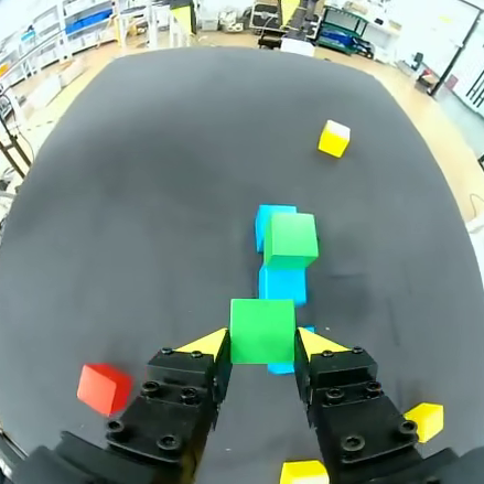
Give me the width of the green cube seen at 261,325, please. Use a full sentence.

In reality, the green cube seen at 261,325 is 2.9 cm wide.

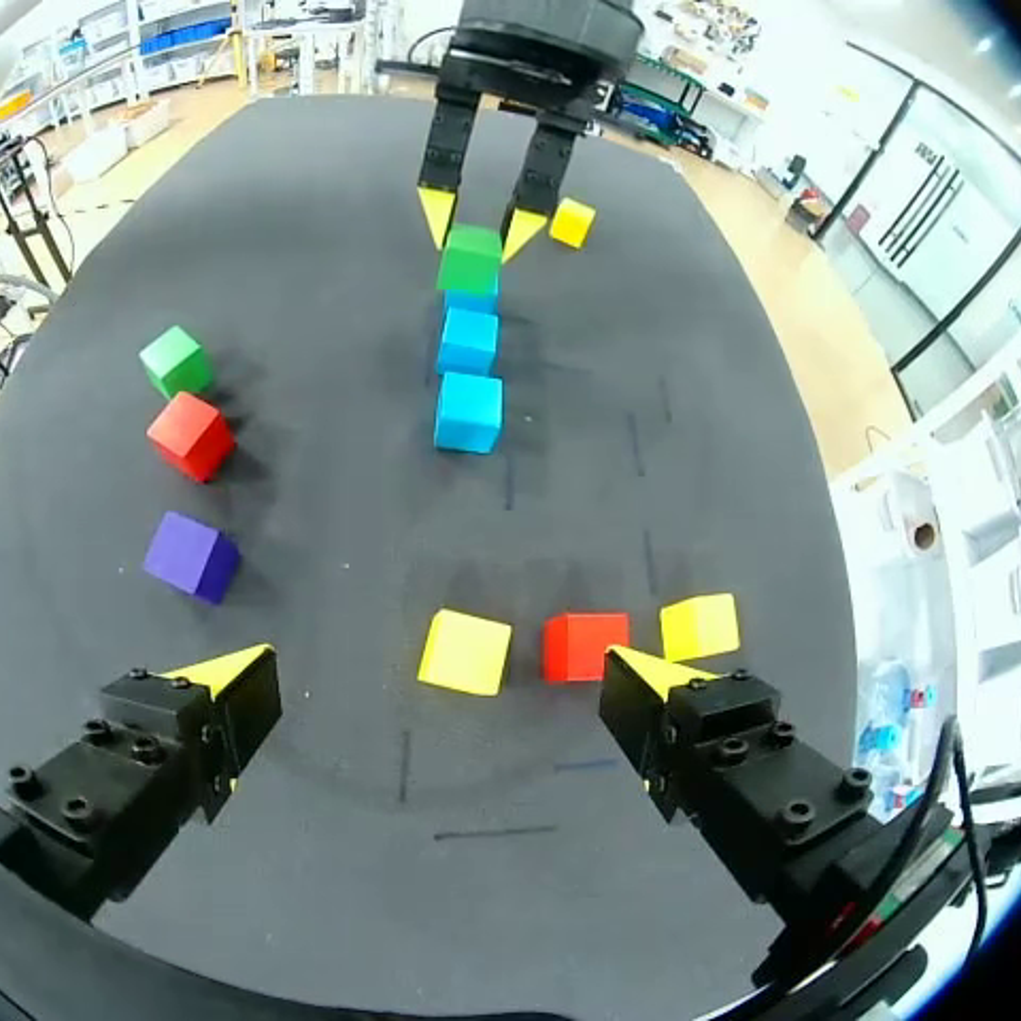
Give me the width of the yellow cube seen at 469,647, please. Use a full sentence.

In reality, the yellow cube seen at 469,647 is 3.3 cm wide.

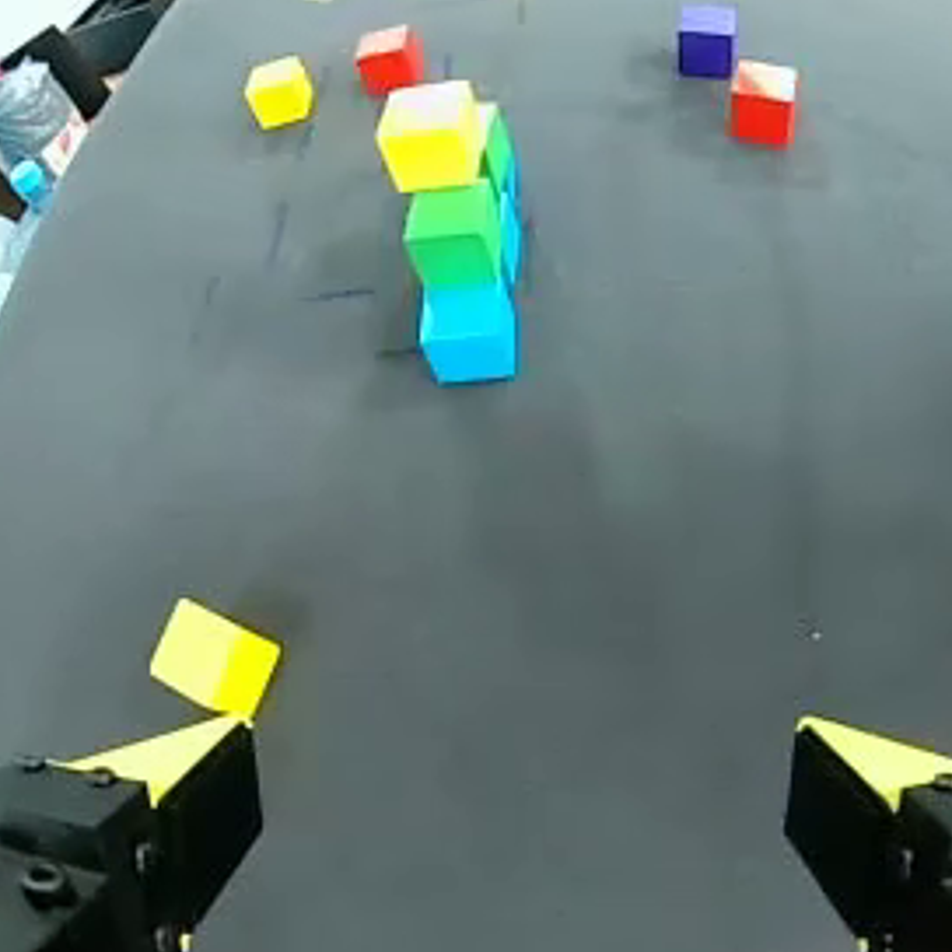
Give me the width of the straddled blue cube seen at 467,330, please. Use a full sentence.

In reality, the straddled blue cube seen at 467,330 is 3.5 cm wide.

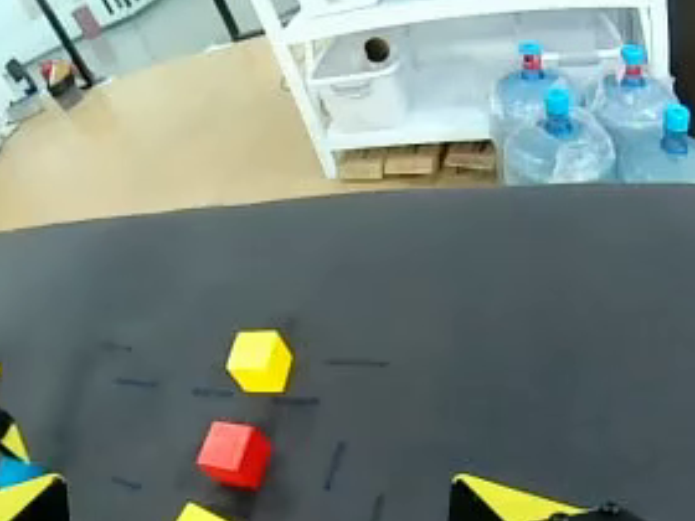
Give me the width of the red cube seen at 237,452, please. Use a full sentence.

In reality, the red cube seen at 237,452 is 3.9 cm wide.

